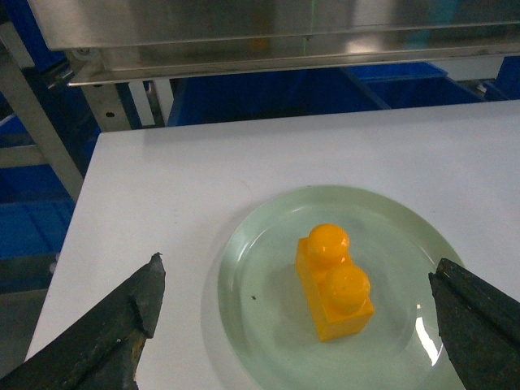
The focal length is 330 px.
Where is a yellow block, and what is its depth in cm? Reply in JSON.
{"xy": [336, 286], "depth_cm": 19.0}
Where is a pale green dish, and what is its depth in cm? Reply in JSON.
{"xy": [398, 353], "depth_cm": 21.7}
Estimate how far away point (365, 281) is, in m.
0.193
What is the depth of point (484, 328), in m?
0.079
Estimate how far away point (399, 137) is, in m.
0.384
